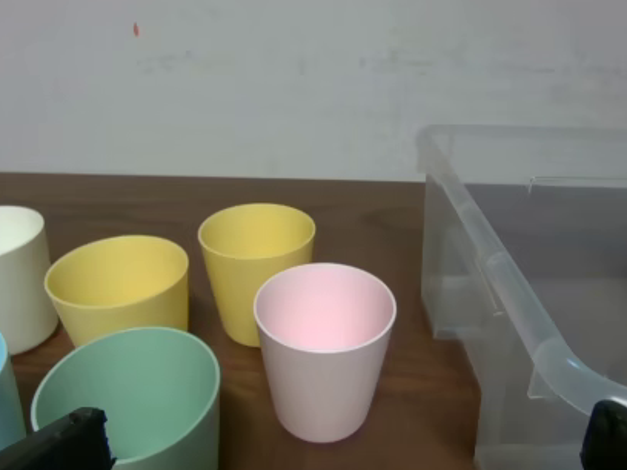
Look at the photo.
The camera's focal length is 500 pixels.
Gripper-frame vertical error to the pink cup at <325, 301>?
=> Down: 0.087m
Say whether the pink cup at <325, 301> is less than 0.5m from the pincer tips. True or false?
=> True
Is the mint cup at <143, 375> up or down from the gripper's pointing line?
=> Down
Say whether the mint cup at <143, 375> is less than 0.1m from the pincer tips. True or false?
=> False
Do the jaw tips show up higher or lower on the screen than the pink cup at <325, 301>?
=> Lower
